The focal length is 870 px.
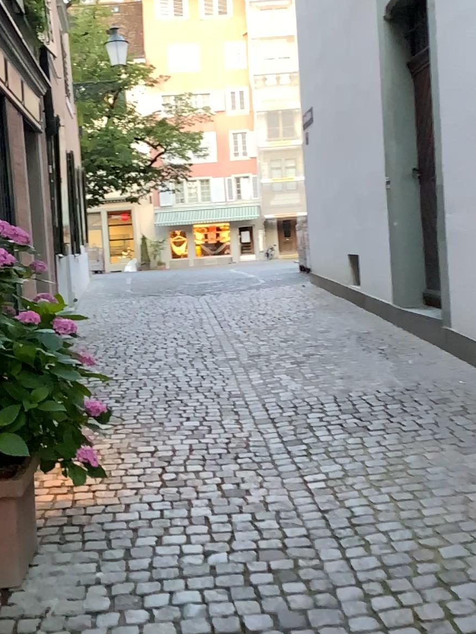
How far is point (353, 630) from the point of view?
8.88 ft

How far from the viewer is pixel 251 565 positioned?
3.20m

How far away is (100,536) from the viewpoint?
11.5 ft

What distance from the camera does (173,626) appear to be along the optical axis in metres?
2.77

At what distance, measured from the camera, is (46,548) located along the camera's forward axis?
3.41m

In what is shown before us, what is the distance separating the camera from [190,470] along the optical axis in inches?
170

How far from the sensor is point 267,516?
3.67 metres

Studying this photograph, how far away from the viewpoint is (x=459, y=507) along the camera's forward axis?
3.59m

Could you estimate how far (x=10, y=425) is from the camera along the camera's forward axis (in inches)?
115
